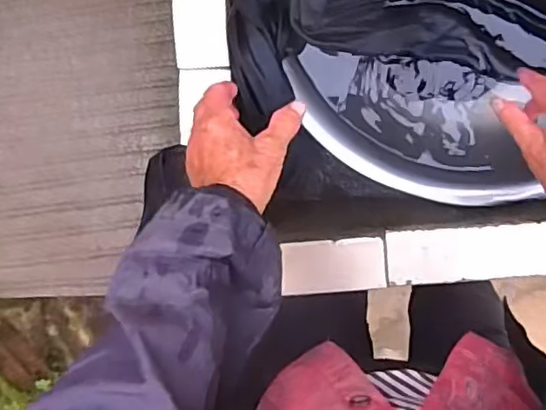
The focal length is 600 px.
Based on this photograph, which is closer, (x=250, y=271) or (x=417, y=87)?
(x=250, y=271)

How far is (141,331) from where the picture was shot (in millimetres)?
363

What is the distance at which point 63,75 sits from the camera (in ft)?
2.331

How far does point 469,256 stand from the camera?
568 mm

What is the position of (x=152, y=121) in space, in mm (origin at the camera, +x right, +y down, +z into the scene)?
(-129, -95, 693)

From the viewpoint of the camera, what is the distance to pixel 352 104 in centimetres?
65.8

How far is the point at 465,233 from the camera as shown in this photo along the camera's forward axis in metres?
0.565

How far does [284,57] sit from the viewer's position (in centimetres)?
60.4

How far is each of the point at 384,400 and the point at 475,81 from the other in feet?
1.275

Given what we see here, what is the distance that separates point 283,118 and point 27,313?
742 mm

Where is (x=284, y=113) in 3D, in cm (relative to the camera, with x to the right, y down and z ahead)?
(1.1, -7.6, 49.2)

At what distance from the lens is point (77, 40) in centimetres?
71.2

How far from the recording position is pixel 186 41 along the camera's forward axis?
605 mm

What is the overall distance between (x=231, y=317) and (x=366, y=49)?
0.298 metres

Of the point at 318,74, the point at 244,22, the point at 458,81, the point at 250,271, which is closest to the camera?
the point at 250,271

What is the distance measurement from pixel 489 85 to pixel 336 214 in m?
0.264

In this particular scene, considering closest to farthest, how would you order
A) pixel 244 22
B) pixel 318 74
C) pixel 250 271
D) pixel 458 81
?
pixel 250 271 → pixel 244 22 → pixel 458 81 → pixel 318 74

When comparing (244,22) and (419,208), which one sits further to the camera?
(419,208)

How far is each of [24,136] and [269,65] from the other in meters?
0.309

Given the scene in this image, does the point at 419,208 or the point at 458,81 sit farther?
the point at 419,208

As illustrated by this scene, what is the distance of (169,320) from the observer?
0.377m

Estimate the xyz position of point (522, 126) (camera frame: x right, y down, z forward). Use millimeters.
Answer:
(200, -63, 452)

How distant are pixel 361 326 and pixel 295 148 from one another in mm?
263
